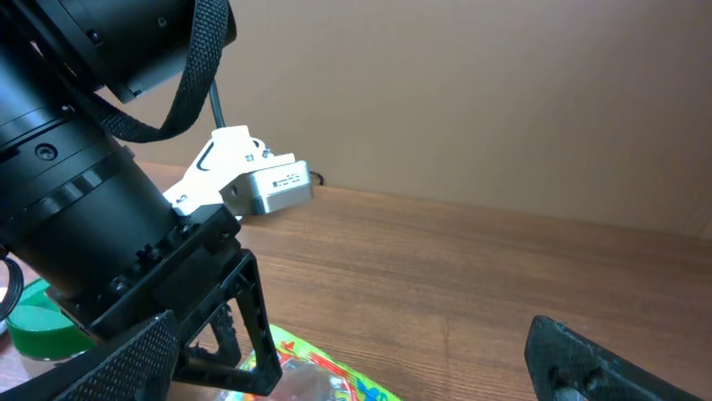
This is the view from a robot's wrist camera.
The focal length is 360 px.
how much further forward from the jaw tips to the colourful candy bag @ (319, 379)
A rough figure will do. 12 cm
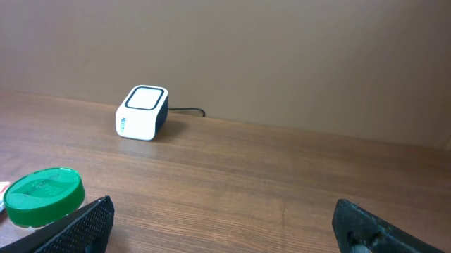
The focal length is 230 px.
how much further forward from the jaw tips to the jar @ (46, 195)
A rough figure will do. 10 cm
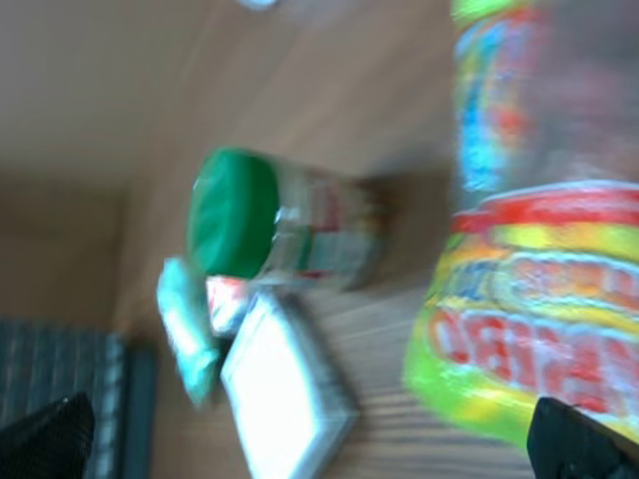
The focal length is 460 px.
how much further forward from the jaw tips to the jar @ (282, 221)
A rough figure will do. 12 cm
